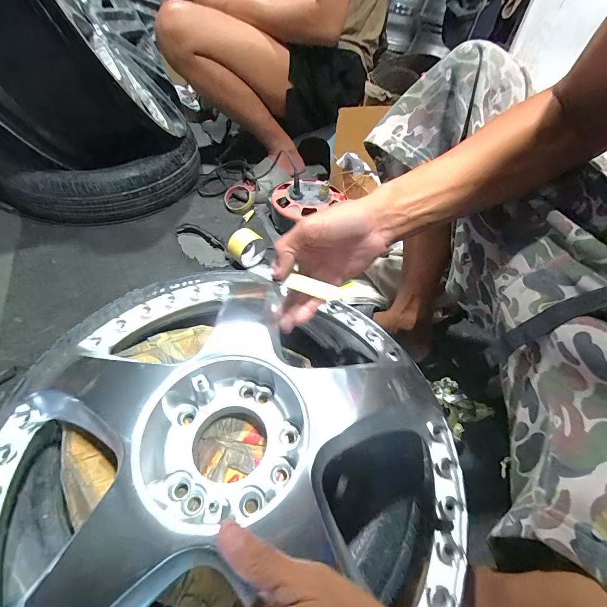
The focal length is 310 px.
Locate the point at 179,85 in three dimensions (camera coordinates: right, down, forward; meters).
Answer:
(-0.501, -0.879, 1.265)

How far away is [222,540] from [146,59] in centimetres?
121.2

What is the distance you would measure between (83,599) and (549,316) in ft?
1.343

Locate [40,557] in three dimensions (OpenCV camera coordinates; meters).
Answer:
(-0.244, 0.235, 0.291)

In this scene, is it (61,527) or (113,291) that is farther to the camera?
(113,291)

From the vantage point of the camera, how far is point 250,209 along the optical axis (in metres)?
0.934

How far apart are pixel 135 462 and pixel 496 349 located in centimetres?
35.1

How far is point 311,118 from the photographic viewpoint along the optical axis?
920mm

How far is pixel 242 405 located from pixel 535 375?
0.288 metres

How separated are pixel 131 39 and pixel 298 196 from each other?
658 millimetres

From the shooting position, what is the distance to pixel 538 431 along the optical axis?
28.9 cm

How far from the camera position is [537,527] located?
22.4 cm

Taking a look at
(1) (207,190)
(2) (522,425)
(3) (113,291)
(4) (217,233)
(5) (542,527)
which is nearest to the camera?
(5) (542,527)

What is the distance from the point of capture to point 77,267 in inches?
29.25

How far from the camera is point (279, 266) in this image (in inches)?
12.30

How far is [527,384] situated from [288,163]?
2.994ft

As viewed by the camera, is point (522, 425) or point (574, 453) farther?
point (522, 425)

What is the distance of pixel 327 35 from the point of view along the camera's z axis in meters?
0.774

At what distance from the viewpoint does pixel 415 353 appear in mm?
597

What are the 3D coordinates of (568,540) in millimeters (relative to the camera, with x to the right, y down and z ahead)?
(174, 155, 206)

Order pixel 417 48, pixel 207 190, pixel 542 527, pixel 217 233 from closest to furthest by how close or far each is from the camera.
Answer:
pixel 542 527, pixel 217 233, pixel 207 190, pixel 417 48

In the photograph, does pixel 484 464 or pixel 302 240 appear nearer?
pixel 302 240

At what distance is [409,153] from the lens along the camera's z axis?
0.458 meters
